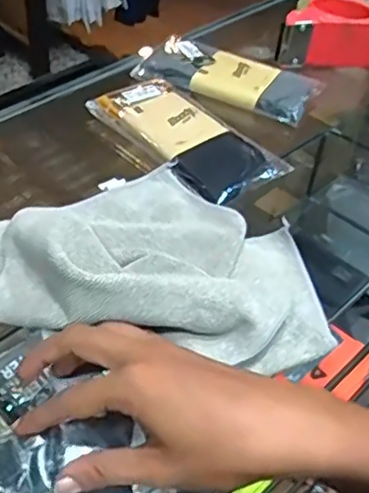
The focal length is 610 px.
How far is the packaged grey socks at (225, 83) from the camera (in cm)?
68.7
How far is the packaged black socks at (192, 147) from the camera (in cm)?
60.4
